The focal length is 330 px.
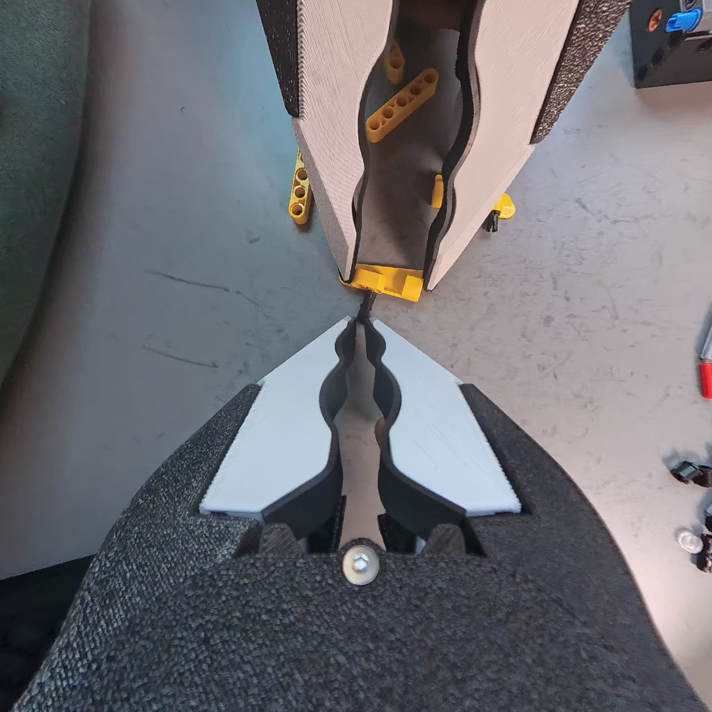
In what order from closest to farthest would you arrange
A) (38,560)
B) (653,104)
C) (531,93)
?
(531,93) < (653,104) < (38,560)

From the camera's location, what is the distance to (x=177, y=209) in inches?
6.33

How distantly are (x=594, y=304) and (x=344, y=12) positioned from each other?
0.146m

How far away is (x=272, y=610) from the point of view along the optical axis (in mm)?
47

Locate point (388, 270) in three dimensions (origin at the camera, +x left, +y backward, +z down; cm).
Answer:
(-1.6, -15.2, -4.0)

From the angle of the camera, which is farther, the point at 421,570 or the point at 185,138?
the point at 185,138

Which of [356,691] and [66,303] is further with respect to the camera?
[66,303]

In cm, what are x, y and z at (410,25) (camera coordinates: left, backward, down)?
(-2.7, -15.3, -15.6)

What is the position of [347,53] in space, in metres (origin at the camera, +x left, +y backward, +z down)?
(0.002, -0.090, -0.083)

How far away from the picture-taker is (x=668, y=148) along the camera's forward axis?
146 millimetres

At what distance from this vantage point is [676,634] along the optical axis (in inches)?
5.80

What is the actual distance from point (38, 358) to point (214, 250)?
0.333 feet

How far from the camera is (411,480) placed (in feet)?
0.225

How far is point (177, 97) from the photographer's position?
0.160 m

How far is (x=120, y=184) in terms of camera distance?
0.162 meters

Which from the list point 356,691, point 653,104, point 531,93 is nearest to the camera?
point 356,691

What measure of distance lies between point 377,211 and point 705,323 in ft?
0.524

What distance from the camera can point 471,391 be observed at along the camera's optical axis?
0.303 feet

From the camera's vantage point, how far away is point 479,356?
0.500ft

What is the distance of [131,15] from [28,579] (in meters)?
0.272

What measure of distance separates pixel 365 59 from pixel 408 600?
0.125 meters

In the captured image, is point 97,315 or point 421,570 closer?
point 421,570
